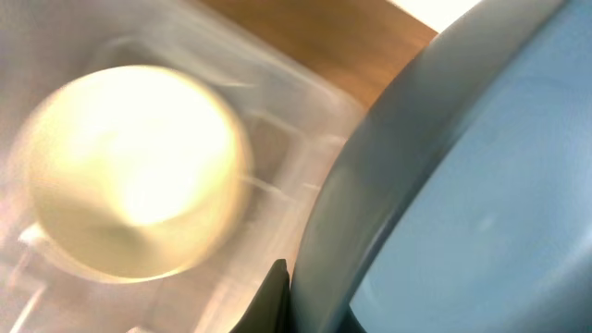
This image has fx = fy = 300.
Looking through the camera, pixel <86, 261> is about 287 millimetres away.
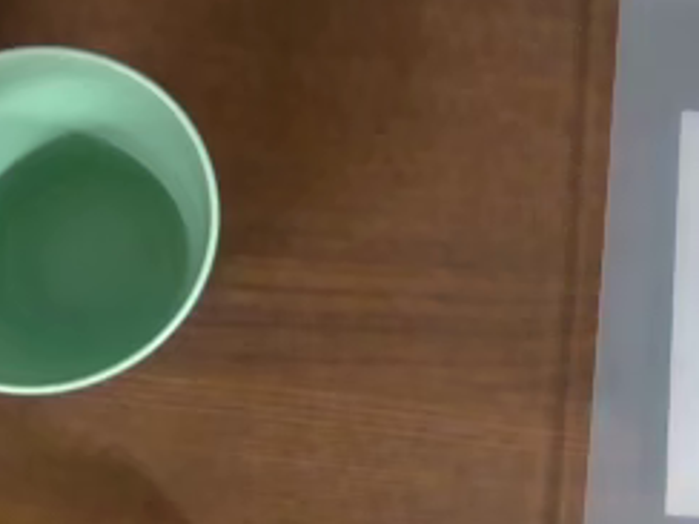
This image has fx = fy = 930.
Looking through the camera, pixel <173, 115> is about 204 millimetres away.
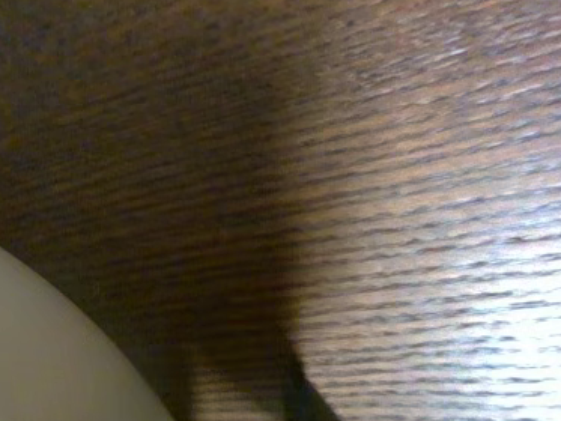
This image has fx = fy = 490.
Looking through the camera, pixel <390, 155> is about 80 millimetres away.
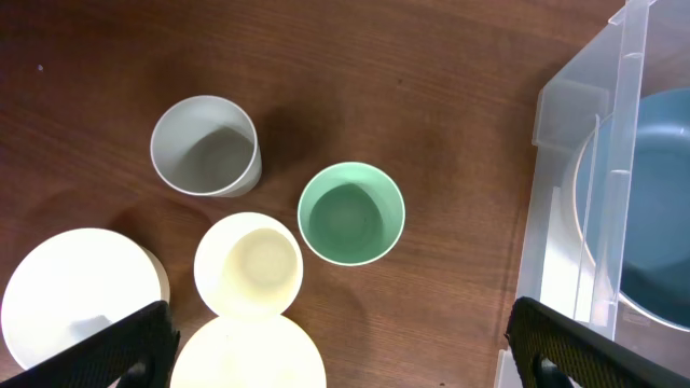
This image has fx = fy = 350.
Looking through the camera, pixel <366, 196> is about 331 millimetres away.
